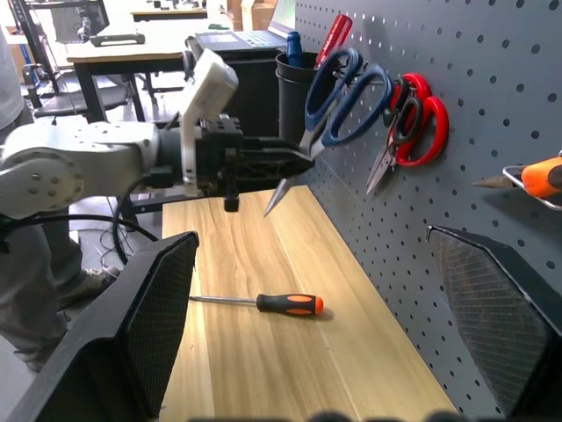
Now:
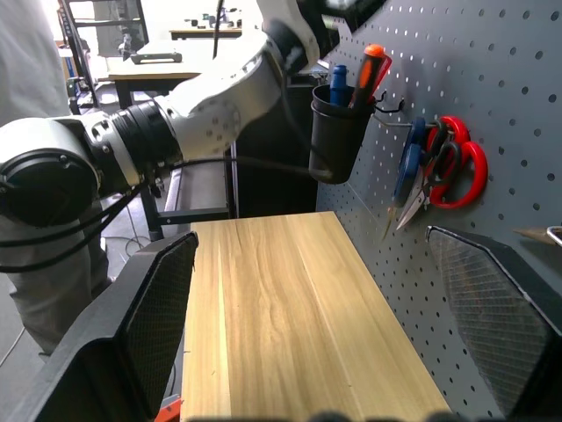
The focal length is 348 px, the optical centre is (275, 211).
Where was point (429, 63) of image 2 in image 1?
[390, 22]
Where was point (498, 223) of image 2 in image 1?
[460, 175]
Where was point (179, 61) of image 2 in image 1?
[142, 42]
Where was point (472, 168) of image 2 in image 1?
[434, 123]
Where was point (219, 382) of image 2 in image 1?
[199, 355]
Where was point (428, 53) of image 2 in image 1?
[389, 12]
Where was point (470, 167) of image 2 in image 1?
[432, 122]
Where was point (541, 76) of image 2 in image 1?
[494, 23]
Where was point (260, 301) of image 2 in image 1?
[236, 275]
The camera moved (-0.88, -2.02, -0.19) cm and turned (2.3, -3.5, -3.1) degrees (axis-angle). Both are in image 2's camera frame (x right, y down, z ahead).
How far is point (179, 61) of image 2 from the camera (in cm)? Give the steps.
Match in image 1: (142, 42)
Lens distortion: small
Corrected for the turn = (142, 42) rotated by (-2.3, 3.5, 3.1) degrees = (177, 56)
Parallax in y = 56 − 61 = -5 px, too small to triangulate
Depth by eye ≈ 128.8 cm
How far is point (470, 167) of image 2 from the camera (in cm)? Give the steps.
Match in image 1: (432, 122)
Lens distortion: small
Corrected for the turn = (432, 122) rotated by (-2.3, 3.5, 3.1) degrees = (461, 144)
Parallax in y = 144 − 167 = -23 px
Pixels from centre = 144 − 211 = -67 px
Depth = (focal length × move down − pixels from centre × move ahead) / parallax = (348 × (-2.02) − (-67) × (-0.19)) / (-23) = (-702.96 − 12.73) / (-23) = -715.69 / (-23) = 31.1 cm
